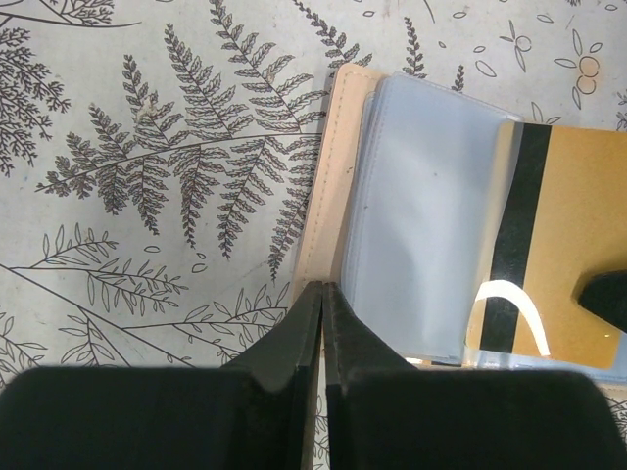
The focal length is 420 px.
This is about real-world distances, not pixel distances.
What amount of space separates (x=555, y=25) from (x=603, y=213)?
0.275ft

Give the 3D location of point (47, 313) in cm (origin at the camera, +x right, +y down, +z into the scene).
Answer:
(-8.8, 2.6, 14.1)

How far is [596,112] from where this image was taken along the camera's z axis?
0.17 m

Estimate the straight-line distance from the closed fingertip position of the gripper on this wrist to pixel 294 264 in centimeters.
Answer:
1.5

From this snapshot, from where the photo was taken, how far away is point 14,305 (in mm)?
140

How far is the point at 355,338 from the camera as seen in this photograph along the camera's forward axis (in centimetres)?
9.4

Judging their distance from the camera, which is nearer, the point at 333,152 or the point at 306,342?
the point at 306,342

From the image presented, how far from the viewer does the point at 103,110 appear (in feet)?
0.47

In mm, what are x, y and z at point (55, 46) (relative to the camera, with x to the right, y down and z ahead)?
(-86, -63, 143)

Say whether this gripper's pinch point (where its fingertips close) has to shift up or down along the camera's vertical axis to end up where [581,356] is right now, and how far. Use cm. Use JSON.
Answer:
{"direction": "down", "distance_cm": 2.4}

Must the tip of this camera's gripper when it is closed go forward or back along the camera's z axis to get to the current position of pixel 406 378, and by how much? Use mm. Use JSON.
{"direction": "back", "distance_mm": 117}

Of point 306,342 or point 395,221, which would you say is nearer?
point 306,342

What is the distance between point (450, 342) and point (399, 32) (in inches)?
4.67

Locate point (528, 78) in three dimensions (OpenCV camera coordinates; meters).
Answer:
(0.088, -0.064, 0.168)

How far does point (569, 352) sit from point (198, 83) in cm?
16.5

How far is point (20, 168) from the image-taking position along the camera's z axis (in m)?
0.14

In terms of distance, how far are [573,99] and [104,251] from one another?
0.627 ft

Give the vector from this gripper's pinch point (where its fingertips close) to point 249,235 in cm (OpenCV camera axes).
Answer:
(-2.7, -2.0, 0.2)

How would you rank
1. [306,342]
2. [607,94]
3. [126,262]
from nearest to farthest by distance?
[306,342]
[126,262]
[607,94]

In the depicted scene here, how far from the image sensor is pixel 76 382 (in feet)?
0.11

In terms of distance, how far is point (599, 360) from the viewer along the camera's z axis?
14.8 centimetres

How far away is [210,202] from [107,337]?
0.187ft

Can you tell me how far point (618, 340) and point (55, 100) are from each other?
0.700 ft

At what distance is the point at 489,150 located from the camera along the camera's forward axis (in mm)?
151

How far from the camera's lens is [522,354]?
0.501 ft

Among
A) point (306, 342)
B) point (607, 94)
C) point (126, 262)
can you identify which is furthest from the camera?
point (607, 94)
